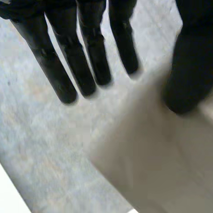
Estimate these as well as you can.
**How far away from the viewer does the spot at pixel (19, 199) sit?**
48.2 cm.

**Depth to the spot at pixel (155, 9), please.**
49.2 cm.

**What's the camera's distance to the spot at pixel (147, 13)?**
49.2 cm.

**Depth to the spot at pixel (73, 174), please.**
47.8 cm.

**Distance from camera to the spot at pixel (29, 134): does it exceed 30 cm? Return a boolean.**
True

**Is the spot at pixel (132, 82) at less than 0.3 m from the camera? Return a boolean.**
False

